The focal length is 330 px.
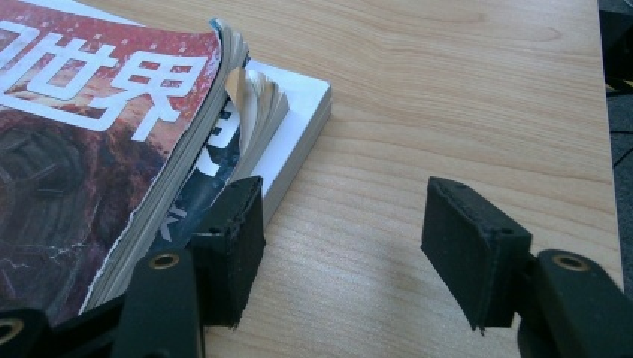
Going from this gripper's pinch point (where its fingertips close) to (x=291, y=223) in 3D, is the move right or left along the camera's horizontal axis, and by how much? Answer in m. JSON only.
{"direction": "left", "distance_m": 0.019}

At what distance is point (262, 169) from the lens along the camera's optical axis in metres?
0.123

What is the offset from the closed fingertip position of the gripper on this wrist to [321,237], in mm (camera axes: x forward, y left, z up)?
(17, 6, -17)

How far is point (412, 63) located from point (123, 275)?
16.2 centimetres

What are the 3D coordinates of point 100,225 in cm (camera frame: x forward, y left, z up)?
(9.6, 6.4, -1.4)

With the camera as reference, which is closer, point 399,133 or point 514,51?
point 399,133

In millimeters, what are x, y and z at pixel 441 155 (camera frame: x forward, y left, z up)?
(147, -57, 10)

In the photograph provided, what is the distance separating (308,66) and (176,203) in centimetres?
10.5

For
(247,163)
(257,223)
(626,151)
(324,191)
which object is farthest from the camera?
(626,151)

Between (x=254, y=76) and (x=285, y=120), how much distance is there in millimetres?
22

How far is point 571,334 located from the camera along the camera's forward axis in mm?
50

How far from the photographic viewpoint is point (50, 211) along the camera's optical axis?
100 mm

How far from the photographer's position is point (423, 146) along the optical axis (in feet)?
0.488

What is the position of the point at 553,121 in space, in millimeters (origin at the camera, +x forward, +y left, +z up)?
(154, -114, 27)

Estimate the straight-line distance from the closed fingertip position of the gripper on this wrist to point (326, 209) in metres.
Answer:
0.024

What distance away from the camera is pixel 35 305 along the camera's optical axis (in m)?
0.087

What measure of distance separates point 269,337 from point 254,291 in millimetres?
17

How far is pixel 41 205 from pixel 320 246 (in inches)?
3.71

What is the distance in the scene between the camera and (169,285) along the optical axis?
0.058m

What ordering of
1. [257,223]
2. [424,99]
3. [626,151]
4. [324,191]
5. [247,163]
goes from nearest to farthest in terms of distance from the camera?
[257,223] → [247,163] → [324,191] → [424,99] → [626,151]

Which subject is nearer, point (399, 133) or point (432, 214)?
point (432, 214)

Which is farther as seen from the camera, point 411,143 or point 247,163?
point 411,143

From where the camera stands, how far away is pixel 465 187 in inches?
3.59

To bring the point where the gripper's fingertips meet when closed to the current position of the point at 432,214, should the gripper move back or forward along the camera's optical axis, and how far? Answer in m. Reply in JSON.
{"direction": "back", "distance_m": 0.019}

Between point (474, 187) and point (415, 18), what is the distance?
0.367 feet

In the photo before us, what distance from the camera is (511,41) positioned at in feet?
0.593

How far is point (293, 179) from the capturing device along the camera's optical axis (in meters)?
0.142
